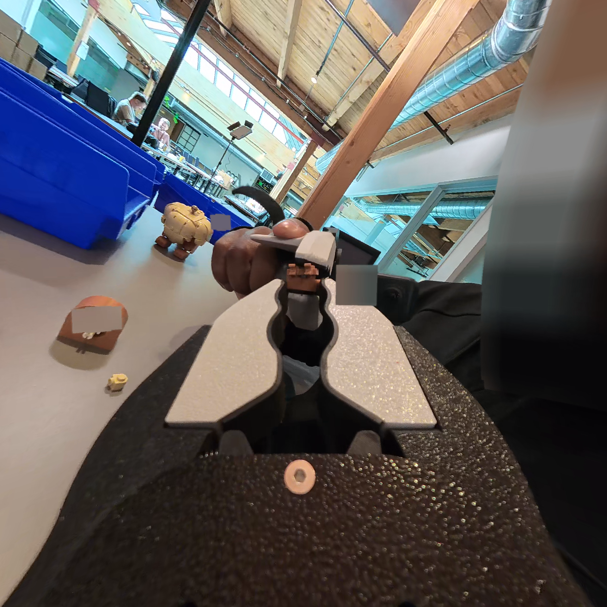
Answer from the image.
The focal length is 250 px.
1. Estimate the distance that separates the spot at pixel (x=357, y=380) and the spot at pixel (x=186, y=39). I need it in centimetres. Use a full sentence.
Between the spot at pixel (x=357, y=380) and the spot at pixel (x=186, y=39), the distance is 178.5 cm.
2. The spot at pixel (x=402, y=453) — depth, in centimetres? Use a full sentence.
The distance between the camera and the spot at pixel (x=402, y=453) comes out to 5.7 cm.
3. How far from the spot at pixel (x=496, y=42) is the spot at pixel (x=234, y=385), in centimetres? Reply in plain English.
Straight-line distance, the spot at pixel (x=234, y=385) to the spot at pixel (x=496, y=42): 252.5 cm.
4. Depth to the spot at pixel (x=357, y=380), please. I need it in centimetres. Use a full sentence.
The distance between the camera and the spot at pixel (x=357, y=380) comes out to 7.3 cm.
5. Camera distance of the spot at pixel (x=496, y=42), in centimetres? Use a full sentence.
Relative to the camera, the spot at pixel (x=496, y=42) sits at a depth of 157.0 cm.
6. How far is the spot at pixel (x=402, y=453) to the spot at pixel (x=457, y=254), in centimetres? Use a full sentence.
The distance separating the spot at pixel (x=402, y=453) and the spot at pixel (x=457, y=254) is roughly 253.4 cm.
